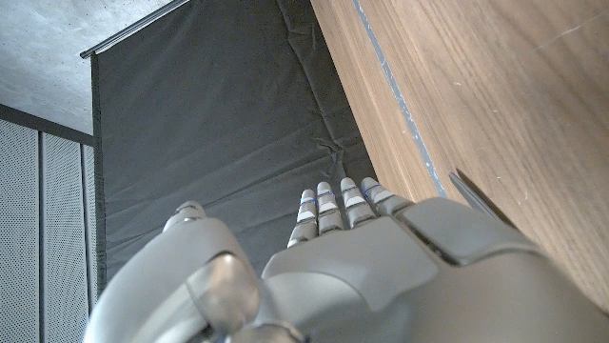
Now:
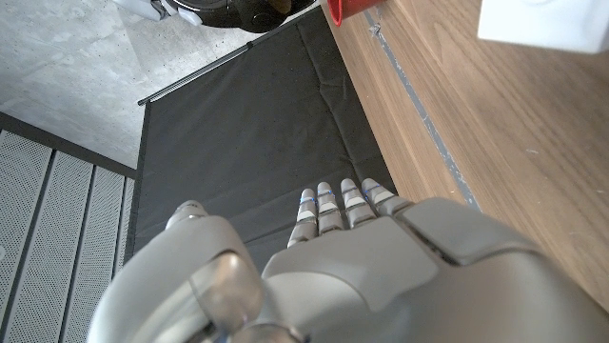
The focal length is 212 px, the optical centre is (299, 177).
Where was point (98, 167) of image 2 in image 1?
[45, 133]
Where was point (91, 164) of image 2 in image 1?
[36, 130]
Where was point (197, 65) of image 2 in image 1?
[147, 8]
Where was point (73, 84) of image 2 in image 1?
out of view
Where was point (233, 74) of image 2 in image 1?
[191, 20]
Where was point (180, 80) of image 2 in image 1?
[129, 27]
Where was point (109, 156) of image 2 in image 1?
[56, 121]
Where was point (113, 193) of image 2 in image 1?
[70, 163]
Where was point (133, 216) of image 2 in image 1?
[99, 182]
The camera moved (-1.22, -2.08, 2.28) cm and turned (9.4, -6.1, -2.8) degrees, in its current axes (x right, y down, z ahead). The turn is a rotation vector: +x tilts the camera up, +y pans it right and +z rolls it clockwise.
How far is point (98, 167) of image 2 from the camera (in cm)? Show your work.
Same point in image 1: (45, 133)
Lens distortion: small
Without the rotation = (45, 133) rotated by (-9.4, 6.1, 2.8) degrees = (100, 161)
Shift in y = 161 - 167 = -6 px, too small to triangulate
Depth by eye ~ 137.0 cm
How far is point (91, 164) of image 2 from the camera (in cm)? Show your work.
Same point in image 1: (36, 130)
Lens distortion: small
Without the rotation = (36, 130) rotated by (-9.4, 6.1, 2.8) degrees = (93, 158)
Shift in y = 158 - 164 = -6 px, too small to triangulate
Depth by eye ~ 133.9 cm
